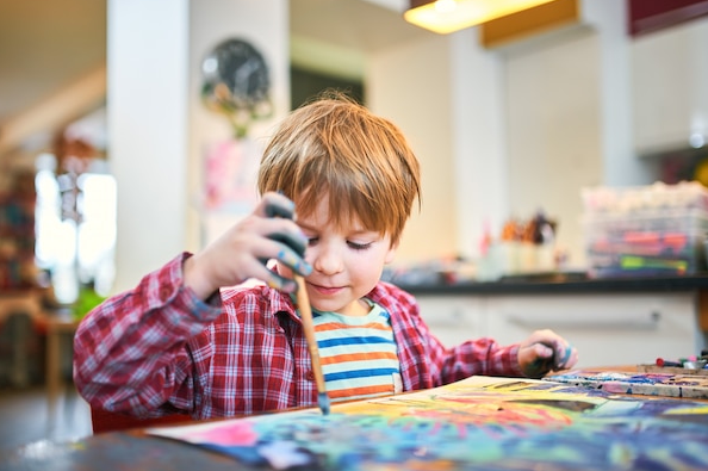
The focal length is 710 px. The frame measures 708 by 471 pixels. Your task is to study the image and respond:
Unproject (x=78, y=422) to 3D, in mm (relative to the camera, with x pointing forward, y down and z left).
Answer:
(4469, 1181, 1741)

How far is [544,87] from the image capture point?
3.60 m

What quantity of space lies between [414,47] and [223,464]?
3642mm

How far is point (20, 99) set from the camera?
25.5 ft

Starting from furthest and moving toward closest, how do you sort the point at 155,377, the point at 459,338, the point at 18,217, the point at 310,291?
the point at 18,217 → the point at 459,338 → the point at 310,291 → the point at 155,377

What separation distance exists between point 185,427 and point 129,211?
1.91 metres

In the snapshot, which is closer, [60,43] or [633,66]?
[633,66]

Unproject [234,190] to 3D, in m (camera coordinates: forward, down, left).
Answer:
(2.66, -0.17, 0.45)

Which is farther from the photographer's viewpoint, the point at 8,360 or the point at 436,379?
the point at 8,360

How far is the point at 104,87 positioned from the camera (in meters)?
7.09

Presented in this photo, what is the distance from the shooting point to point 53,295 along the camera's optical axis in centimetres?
785

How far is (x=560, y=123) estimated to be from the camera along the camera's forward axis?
11.5 feet

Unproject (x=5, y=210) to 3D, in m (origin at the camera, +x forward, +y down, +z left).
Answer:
(8.29, -0.29, 4.07)

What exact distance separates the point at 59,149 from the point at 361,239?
27.6 ft

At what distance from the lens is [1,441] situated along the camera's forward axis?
12.3 feet

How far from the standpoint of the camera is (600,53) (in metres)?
3.36

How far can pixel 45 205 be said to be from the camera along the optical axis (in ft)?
28.8

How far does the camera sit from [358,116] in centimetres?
92

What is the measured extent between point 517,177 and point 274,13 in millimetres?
1554

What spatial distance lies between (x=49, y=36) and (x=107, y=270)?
388cm

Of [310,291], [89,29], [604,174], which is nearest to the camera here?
[310,291]

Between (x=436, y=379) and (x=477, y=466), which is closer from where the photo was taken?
(x=477, y=466)

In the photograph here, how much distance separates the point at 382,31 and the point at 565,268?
5.87 ft
